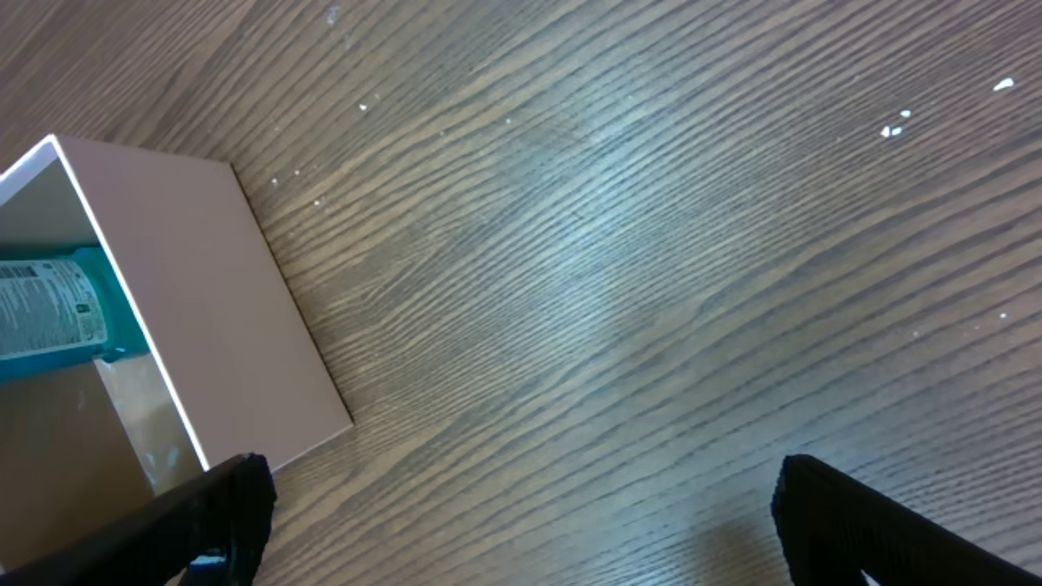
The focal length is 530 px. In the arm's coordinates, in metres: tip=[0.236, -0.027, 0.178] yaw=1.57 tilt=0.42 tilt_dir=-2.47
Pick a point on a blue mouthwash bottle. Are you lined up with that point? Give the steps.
Blue mouthwash bottle: pixel (67, 316)
Going straight down, the gripper lands at: (613, 321)
Offset right in the image ≈ -0.309 m
Offset up in the image ≈ -0.003 m
Image right, in the arm's axes = (cos(yaw), sin(yaw)) = (cos(1.57), sin(1.57)) = (0.001, 1.000)
Image up, in the arm's axes = (-sin(yaw), cos(yaw)) = (-1.000, 0.001)
Move = offset right · image right + offset up · image up = -0.309 · (0.001, 1.000) + (-0.003) · (-1.000, 0.001) = (0.003, -0.309) m
Goal = tip + move = (0.236, -0.027) + (0.003, -0.309) = (0.239, -0.336) m
Length of the move = √(0.003² + (-0.309)²) = 0.309 m
Lined up (within 0.02 m)? 0.309 ≥ 0.02, so no
